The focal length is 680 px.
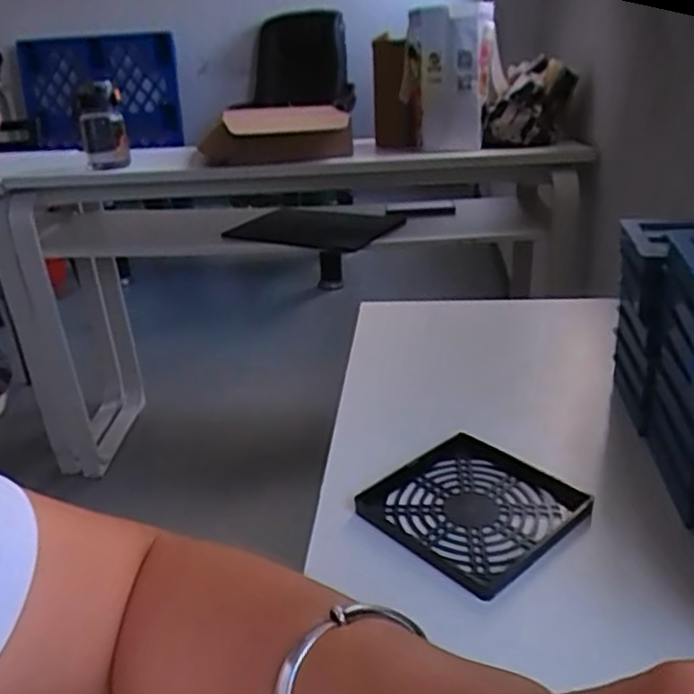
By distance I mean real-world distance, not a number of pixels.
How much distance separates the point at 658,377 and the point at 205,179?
1060 mm

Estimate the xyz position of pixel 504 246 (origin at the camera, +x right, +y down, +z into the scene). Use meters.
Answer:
(0.356, -0.228, 1.537)

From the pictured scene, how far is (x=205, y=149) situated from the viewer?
1288 millimetres

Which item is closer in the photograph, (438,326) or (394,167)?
(438,326)

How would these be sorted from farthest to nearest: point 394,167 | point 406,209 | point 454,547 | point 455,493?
point 406,209 > point 394,167 > point 455,493 > point 454,547

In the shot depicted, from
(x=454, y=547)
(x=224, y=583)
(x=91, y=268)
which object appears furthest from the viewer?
(x=91, y=268)

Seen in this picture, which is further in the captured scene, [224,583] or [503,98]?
[503,98]

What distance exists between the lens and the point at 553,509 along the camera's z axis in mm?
383

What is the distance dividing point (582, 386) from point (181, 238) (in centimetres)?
105.4

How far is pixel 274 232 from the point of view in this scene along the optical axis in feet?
4.54

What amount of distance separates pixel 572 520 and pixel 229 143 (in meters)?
1.06

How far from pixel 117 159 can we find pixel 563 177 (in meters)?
0.85

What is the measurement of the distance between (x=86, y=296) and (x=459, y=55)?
1231mm

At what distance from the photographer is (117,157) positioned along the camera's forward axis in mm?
1342

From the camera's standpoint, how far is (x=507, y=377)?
60.1cm

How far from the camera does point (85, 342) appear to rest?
6.259 feet

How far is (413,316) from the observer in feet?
2.11

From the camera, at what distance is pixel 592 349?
0.54m

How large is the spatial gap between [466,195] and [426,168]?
214mm

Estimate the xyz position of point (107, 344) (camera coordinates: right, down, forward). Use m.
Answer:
(-0.674, -0.006, 1.907)

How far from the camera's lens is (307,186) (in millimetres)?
1353

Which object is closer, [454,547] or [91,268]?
[454,547]

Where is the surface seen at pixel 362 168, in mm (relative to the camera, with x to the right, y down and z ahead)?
(30, -342, 1297)
